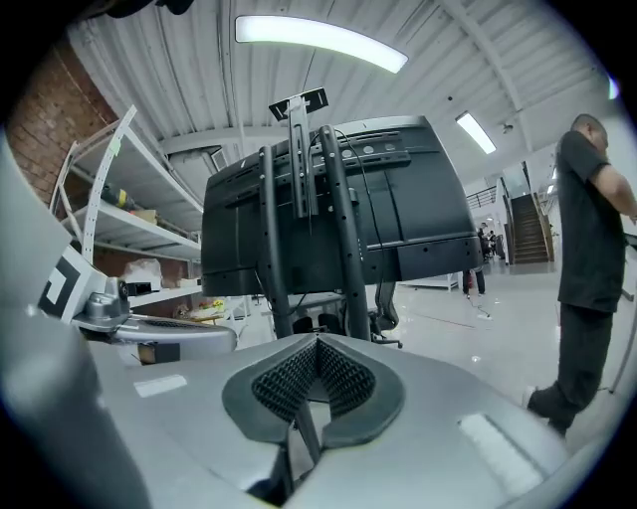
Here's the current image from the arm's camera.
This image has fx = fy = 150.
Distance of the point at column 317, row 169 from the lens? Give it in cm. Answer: roughly 41.7 centimeters
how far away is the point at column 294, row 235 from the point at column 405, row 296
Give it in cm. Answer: roughly 391.0 centimeters
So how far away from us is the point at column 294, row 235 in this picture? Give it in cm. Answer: roughly 46.6 centimeters
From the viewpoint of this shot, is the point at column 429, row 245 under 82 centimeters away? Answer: yes
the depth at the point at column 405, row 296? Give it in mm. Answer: roughly 3455 millimeters
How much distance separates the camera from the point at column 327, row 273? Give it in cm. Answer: roughly 43.2 centimeters
